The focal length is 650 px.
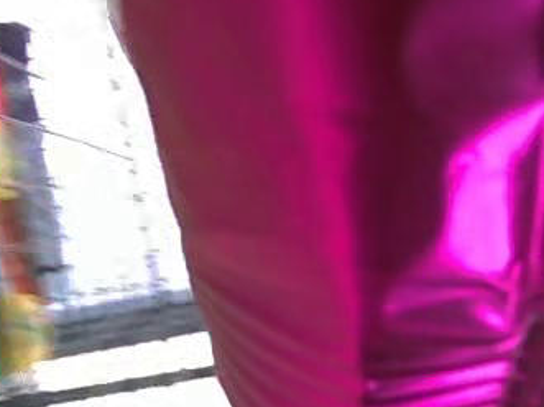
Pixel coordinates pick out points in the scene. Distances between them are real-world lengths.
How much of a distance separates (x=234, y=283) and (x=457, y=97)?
0.082 ft

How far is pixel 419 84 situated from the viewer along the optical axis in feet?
0.168

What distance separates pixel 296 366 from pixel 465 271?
0.017 m

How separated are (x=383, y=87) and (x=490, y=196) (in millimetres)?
13

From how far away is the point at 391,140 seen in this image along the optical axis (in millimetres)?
52

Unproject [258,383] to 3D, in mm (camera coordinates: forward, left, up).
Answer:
(60, 1, -17)

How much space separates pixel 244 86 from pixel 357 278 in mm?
18

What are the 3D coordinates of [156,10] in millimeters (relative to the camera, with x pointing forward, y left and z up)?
(51, 8, 14)

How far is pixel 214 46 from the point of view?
0.171ft

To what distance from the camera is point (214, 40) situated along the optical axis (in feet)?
0.170

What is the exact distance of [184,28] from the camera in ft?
0.169

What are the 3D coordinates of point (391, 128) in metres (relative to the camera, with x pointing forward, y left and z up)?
(0.052, -0.010, 0.006)

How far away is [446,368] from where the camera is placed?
0.054 meters

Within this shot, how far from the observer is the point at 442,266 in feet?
0.172

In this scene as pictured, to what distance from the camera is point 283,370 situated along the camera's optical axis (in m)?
0.058

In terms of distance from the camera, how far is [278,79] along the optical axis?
52mm

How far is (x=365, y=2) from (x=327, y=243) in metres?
0.019
